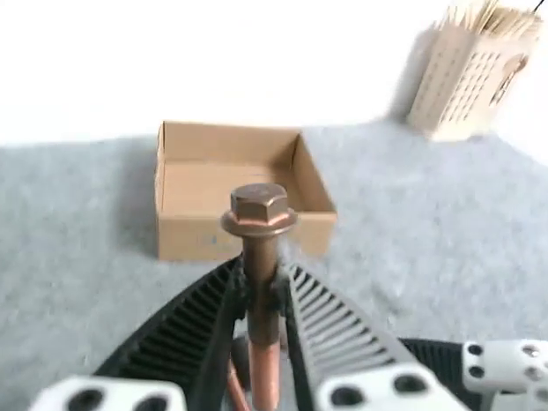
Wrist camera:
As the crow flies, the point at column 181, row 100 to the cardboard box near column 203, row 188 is 127 millimetres.
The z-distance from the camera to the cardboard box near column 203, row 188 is 423 millimetres.
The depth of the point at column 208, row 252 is 341 millimetres.
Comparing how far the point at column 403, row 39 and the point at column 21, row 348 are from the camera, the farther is the point at column 403, row 39.
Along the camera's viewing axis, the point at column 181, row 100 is 478 millimetres out.
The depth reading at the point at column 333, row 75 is 553 millimetres.
